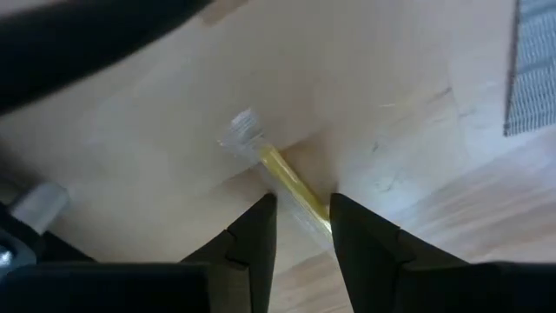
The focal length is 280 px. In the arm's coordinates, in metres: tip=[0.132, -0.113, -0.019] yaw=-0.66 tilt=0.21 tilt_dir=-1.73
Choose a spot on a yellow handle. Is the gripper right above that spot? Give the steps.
Yellow handle: pixel (286, 178)
Where the gripper would land: (304, 204)
Gap right in the image ≈ -0.008 m
Gap up in the image ≈ 0.012 m
Image right, in the arm's axes = (cos(yaw), sin(yaw)) = (cos(-0.66), sin(-0.66)) = (0.790, -0.613)
Image up, in the arm's axes = (-sin(yaw), cos(yaw)) = (0.613, 0.790)
Move = gap right * image right + gap up * image up = -0.008 * (0.790, -0.613) + 0.012 * (0.613, 0.790) = (0.001, 0.014) m
Goal = tip + move = (0.132, -0.113) + (0.001, 0.014) = (0.133, -0.099) m
Length of the move = sqrt(0.001^2 + 0.014^2) = 0.014 m
Lined up (within 0.02 m)? 0.014 < 0.02, so yes
